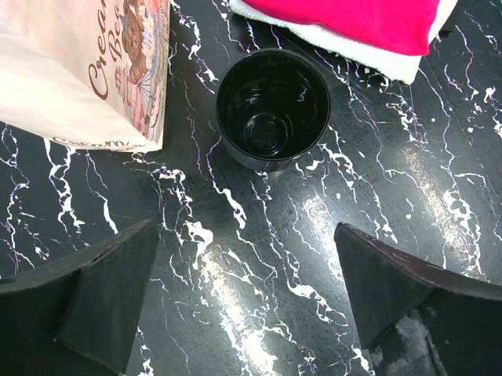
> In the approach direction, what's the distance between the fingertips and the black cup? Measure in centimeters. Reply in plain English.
About 18.1 centimetres, forward only.
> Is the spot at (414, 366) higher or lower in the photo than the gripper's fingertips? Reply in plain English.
The spot at (414, 366) is lower in the photo.
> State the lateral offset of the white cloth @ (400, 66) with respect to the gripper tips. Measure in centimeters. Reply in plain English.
Probably 17.4 centimetres right.
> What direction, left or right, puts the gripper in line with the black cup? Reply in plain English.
Right!
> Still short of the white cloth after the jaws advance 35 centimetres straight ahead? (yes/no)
No.
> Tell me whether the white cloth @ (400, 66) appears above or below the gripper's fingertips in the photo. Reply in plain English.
The white cloth @ (400, 66) appears above the gripper's fingertips in the photo.
